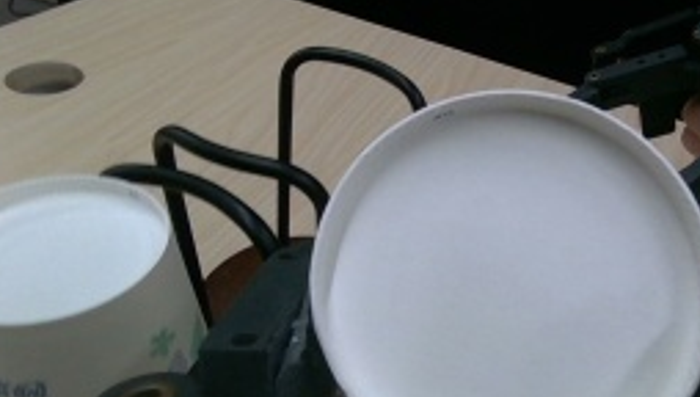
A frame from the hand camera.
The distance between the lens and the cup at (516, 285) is 7.8cm.
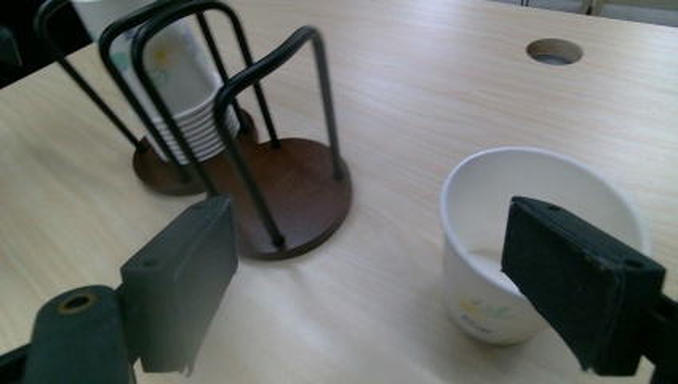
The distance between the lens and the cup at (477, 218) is 19.1cm.
